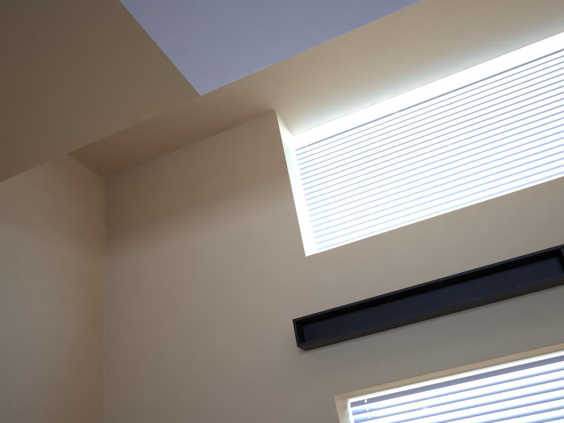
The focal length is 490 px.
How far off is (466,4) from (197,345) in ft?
12.1

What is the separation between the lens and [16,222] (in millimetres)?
4064

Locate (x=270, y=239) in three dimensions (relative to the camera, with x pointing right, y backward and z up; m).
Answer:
(-0.11, -4.35, -0.14)

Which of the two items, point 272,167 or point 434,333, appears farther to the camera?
point 272,167

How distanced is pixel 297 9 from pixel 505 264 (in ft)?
7.14

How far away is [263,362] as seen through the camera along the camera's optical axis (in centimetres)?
394

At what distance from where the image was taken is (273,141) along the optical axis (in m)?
4.75

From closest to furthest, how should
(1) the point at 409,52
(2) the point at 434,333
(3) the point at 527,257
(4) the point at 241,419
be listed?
(3) the point at 527,257 → (2) the point at 434,333 → (4) the point at 241,419 → (1) the point at 409,52

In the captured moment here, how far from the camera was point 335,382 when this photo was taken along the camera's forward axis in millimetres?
3665

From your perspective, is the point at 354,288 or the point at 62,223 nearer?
the point at 354,288

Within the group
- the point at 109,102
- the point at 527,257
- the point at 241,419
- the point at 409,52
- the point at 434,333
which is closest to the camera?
the point at 109,102

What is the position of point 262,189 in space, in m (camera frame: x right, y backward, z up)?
(-0.18, -4.59, 0.33)

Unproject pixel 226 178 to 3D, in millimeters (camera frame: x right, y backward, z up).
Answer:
(-544, -4796, 448)

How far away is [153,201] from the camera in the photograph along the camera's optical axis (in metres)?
5.05

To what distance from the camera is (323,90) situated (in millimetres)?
4750

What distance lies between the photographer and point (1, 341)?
3574mm

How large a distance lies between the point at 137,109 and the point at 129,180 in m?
2.45

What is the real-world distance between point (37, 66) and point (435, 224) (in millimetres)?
2917

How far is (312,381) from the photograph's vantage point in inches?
147

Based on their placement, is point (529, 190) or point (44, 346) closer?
point (529, 190)

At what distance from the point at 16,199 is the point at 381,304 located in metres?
3.15

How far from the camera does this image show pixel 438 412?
12.0 ft

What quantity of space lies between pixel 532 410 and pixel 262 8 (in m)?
3.19
